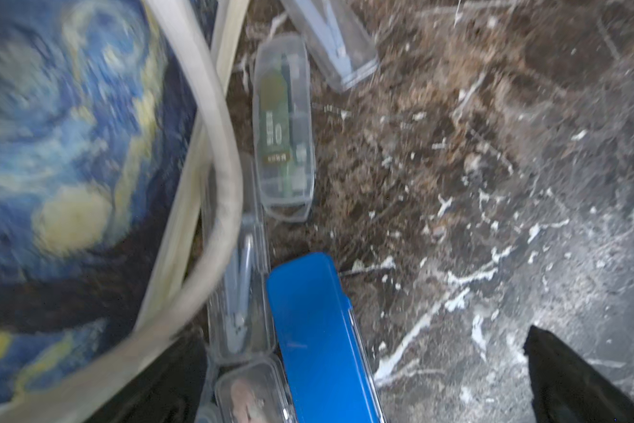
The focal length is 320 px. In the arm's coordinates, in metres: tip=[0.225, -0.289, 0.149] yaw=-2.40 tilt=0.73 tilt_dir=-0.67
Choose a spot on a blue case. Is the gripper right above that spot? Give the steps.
Blue case: at (338, 409)
Going straight down, the gripper lands at: (393, 293)
Offset right in the image ≈ -0.037 m
Offset up in the image ≈ -0.065 m
Image right, in the arm's axes = (cos(yaw), sin(yaw)) = (cos(-2.40), sin(-2.40)) = (-0.737, -0.675)
Image up, in the arm's axes = (-sin(yaw), cos(yaw)) = (0.675, -0.737)
Move = offset right × image right + offset up × image up = -0.037 × (-0.737, -0.675) + (-0.065) × (0.675, -0.737) = (-0.017, 0.073) m
New position = tip + move = (0.225, -0.289) + (-0.017, 0.073) = (0.208, -0.216) m
Distance to move = √((-0.017)² + 0.073²) = 0.075 m
Lined up (within 0.02 m)? 0.075 ≥ 0.02, so no
